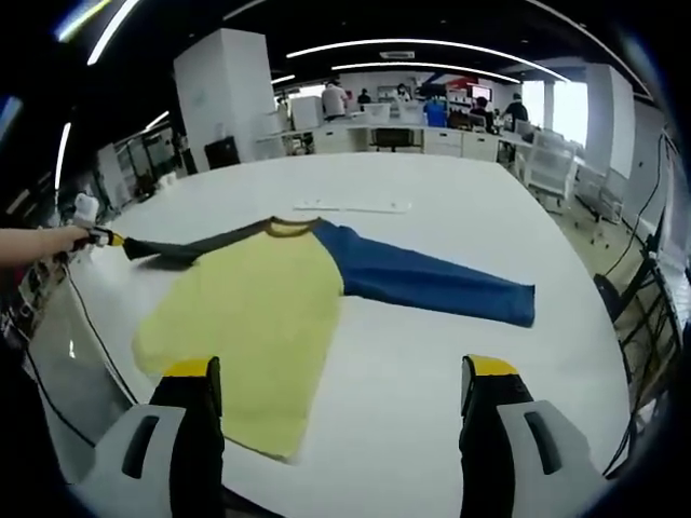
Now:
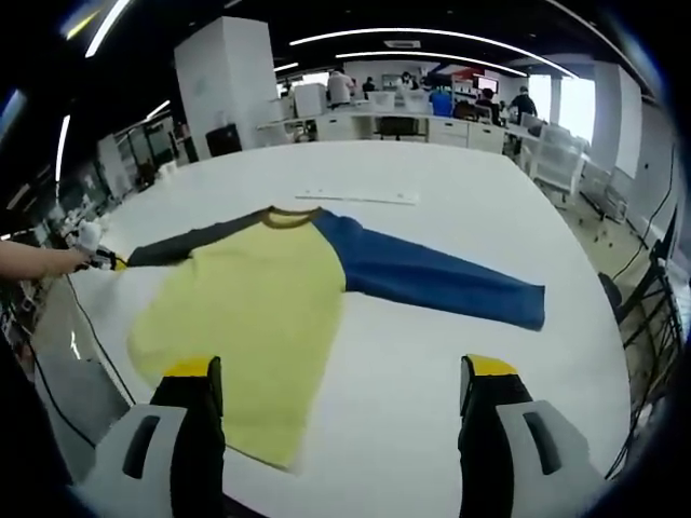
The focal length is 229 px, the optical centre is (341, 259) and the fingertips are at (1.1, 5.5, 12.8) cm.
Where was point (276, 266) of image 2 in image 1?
[278, 272]
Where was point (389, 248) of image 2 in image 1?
[384, 255]
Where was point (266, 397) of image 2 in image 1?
[265, 394]
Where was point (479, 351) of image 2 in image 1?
[478, 351]
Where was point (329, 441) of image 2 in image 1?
[328, 435]
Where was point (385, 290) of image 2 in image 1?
[381, 294]
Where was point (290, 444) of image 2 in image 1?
[290, 438]
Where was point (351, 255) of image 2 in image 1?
[348, 261]
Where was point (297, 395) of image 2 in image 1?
[297, 393]
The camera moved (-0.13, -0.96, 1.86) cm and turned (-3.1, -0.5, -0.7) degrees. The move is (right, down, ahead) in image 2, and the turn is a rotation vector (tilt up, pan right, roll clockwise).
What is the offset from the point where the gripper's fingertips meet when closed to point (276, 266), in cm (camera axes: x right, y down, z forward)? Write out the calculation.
Same point in image 1: (278, 272)
Lens distortion: small
Without the rotation = (278, 272) rotated by (3.1, 0.5, 0.7) degrees = (280, 259)
Disparity in y = 259 - 266 = -7 px, too small to triangulate
Estimated depth: about 36.0 cm
Right of the camera: about -10.4 cm
Down from the camera: about 1.0 cm
From the fingertips = (right, down, depth) - fingertips = (-10.4, 1.0, 36.0) - (1.1, 5.5, 12.8) = (-11.5, -4.5, 23.2) cm
Is that point where the fingertips would close? no
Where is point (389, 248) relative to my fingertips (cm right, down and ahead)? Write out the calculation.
Same point in image 1: (384, 255)
Lens distortion: small
Without the rotation = (384, 255) rotated by (3.1, 0.5, 0.7) degrees = (386, 243)
Disparity in y = 243 - 248 = -5 px, too small to triangulate
Estimated depth: about 36.1 cm
Right of the camera = (x - centre x) * depth / focal length = (389 - 341) * 36.1 / 229 = 7.6 cm
Down from the camera = (y - centre y) * depth / focal length = (248 - 259) * 36.1 / 229 = -1.7 cm
From the fingertips = (right, down, depth) - fingertips = (7.6, -1.7, 36.1) - (1.1, 5.5, 12.8) = (6.5, -7.2, 23.3) cm
Is that point where the fingertips would close? no
